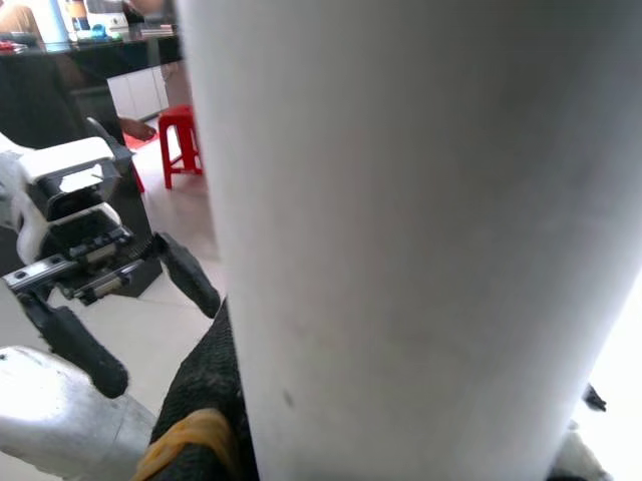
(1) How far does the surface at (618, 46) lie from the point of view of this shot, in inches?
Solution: 1.5 in
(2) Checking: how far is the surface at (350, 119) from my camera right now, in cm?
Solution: 4.2 cm
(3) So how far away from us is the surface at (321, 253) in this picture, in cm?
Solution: 4.8 cm
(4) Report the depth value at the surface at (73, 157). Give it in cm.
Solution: 23.8 cm
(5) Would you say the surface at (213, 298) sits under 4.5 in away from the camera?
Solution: no
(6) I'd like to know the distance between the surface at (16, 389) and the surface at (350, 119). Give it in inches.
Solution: 15.1 in
